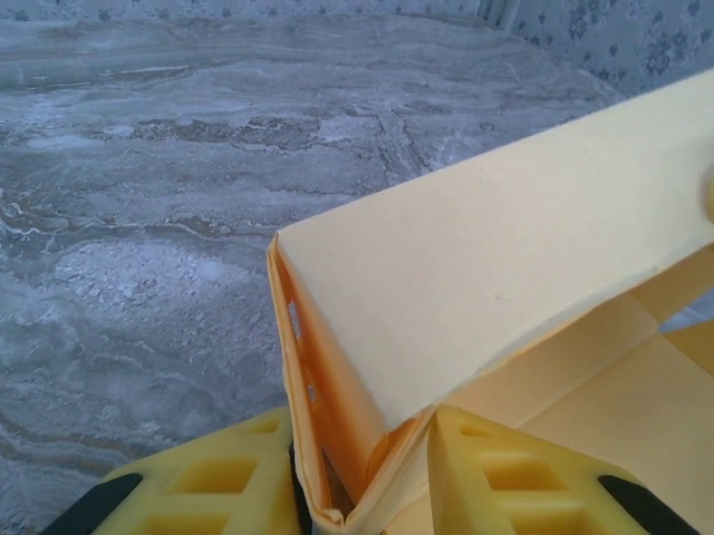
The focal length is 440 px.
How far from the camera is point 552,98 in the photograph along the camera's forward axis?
42.3 cm

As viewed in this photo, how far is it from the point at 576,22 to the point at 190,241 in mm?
588

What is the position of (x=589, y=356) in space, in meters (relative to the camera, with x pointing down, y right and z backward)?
(0.038, 0.099, -0.190)

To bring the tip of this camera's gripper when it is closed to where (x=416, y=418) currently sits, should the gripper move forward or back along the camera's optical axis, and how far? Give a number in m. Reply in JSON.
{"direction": "back", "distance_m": 0.025}

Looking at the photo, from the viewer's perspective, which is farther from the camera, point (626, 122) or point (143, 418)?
point (143, 418)

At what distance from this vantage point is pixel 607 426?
0.173 meters

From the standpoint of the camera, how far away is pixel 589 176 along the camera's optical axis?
0.089m

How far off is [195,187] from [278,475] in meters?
0.209

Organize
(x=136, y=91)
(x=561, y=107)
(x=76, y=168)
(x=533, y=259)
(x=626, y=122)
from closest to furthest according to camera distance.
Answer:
(x=533, y=259)
(x=626, y=122)
(x=76, y=168)
(x=136, y=91)
(x=561, y=107)

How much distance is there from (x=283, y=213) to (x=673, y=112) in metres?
0.179

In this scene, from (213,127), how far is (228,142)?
21 millimetres

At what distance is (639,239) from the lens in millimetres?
80

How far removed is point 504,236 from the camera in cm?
8.1

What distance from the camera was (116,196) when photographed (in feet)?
0.744

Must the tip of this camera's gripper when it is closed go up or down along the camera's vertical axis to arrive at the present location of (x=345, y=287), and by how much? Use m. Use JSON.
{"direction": "up", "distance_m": 0.032}

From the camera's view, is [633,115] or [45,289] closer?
[633,115]

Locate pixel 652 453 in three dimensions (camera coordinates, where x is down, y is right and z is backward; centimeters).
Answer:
(7.2, 11.3, -16.9)

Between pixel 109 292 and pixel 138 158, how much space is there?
10.3 cm

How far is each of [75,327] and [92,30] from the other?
0.318 m

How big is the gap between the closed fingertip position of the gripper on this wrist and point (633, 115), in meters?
0.094

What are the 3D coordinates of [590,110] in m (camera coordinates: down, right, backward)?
(-0.152, 0.220, -0.418)

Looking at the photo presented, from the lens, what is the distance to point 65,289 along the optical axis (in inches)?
7.15

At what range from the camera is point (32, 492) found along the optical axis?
130 mm

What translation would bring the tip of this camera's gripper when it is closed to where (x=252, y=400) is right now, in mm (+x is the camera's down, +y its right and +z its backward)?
(14, -42, -68)

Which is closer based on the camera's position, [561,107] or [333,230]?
[333,230]

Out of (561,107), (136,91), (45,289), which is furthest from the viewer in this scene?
(561,107)

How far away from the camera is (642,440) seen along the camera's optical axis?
0.172m
